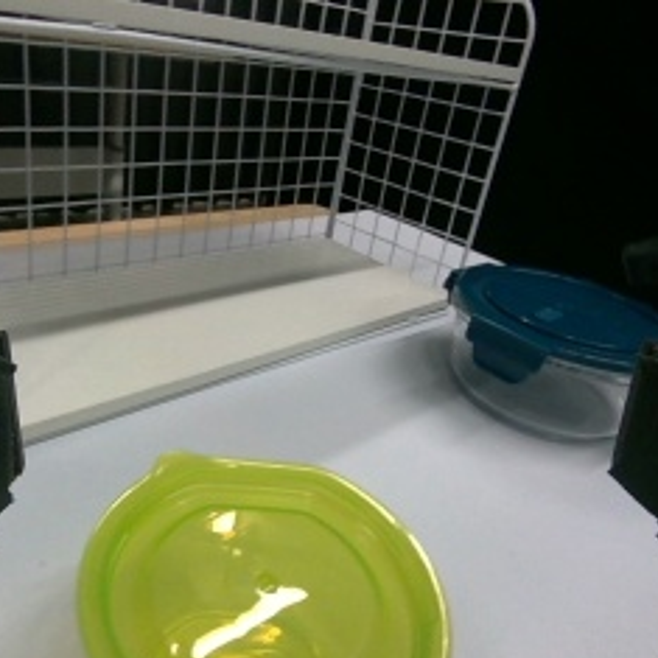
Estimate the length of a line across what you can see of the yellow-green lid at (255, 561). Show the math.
Physical size ≈ 10.3 cm
Edges: (82, 561), (429, 561)
Size in pixels = 429 - 82 = 347 px
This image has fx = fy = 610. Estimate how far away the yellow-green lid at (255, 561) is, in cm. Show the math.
Depth = focal length * physical size / size in pixels = 610 * 10.3 / 347 = 18.1 cm
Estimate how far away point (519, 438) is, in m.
0.37
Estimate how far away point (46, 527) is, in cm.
25.2
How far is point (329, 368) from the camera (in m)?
0.41
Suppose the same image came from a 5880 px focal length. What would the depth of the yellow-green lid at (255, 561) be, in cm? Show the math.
Depth = focal length * physical size / size in pixels = 5880 * 10.3 / 347 = 174.5 cm
